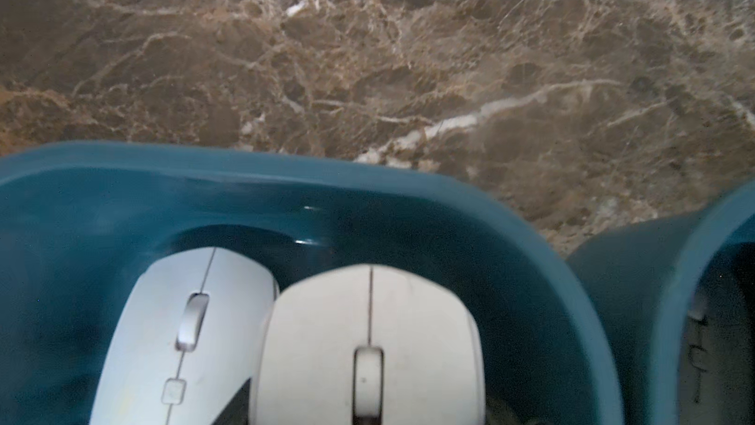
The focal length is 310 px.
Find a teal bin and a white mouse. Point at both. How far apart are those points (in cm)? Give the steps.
Teal bin: at (43, 235), depth ~ 8.2 cm
White mouse: at (368, 392), depth ~ 7.2 cm
Gap across the image ~ 9.2 cm
Depth gap = 8.2 - 7.2 = 1.0 cm
Straight-line distance = sqrt(gap across the image**2 + depth gap**2) = sqrt(9.2**2 + 1.0**2) = 9.3 cm
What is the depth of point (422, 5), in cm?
14.8
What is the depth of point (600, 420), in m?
0.07
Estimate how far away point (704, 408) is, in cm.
10.0
